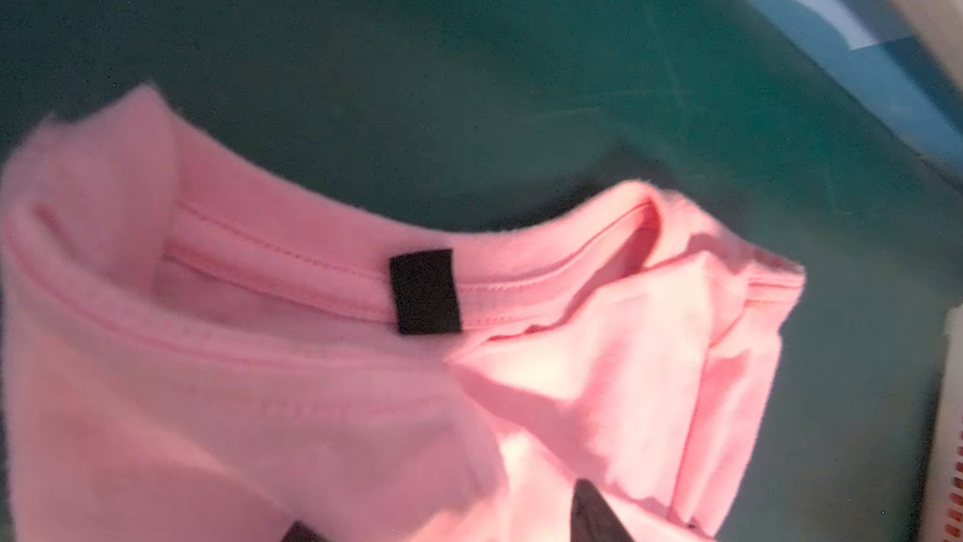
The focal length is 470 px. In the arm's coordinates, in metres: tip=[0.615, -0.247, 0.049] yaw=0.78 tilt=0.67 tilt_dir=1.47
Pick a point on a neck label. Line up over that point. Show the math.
Neck label: at (424, 290)
Spot straight below the gripper: (389, 406)
Gap right in the image: about 0.007 m
Gap up in the image: about 0.028 m
Image right, in the arm's axes = (cos(yaw), sin(yaw)) = (cos(0.78), sin(0.78)) = (0.711, 0.703)
Image up, in the arm's axes = (-sin(yaw), cos(yaw)) = (-0.703, 0.711)
Move = gap right * image right + gap up * image up = 0.007 * (0.711, 0.703) + 0.028 * (-0.703, 0.711) = (-0.015, 0.025) m
Goal = tip + move = (0.615, -0.247) + (-0.015, 0.025) = (0.600, -0.222) m
Length of the move = sqrt((-0.015)^2 + 0.025^2) = 0.029 m
Already lined up (within 0.02 m)? 0.029 >= 0.02, so no
